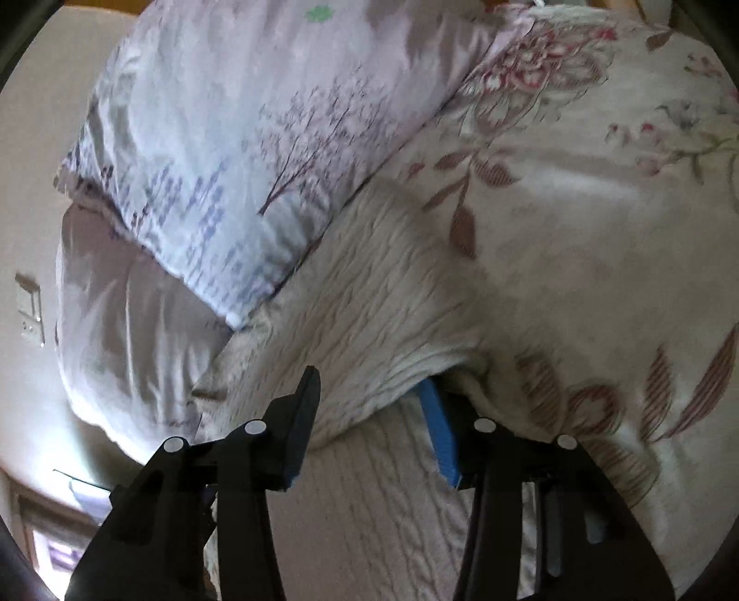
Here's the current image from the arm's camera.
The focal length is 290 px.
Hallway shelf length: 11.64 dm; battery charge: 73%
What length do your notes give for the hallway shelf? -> The hallway shelf is listed as 11.64 dm long.
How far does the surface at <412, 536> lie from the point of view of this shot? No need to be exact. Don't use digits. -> ten centimetres
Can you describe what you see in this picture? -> A cream cable-knit garment or cloth lies on a bed with patterned bedding and pillows, with dark gripper fingers in front of it.
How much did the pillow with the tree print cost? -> Can't tell from the photo.
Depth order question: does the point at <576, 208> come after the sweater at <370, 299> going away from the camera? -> nope
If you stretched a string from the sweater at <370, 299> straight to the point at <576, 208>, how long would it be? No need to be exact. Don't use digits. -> twelve centimetres
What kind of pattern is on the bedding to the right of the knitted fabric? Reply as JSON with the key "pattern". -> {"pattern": "floral"}
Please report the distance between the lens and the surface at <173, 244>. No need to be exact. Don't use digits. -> twenty-four centimetres
